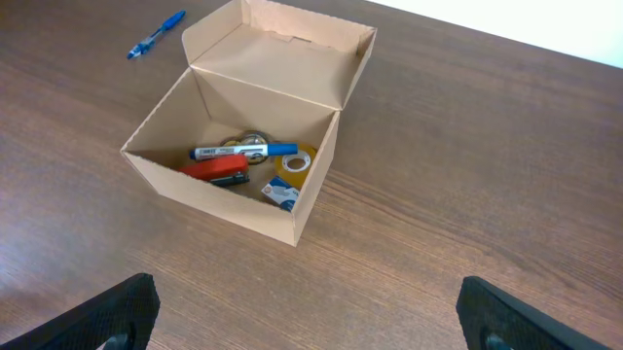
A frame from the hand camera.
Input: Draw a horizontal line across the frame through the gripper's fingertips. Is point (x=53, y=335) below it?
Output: yes
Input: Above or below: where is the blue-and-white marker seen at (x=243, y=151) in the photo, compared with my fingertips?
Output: above
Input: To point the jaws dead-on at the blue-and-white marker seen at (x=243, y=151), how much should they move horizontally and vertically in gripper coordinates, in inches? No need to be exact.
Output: 3 in to the left; 3 in down
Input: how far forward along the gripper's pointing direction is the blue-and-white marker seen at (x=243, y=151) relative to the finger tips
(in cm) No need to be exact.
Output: about 31 cm
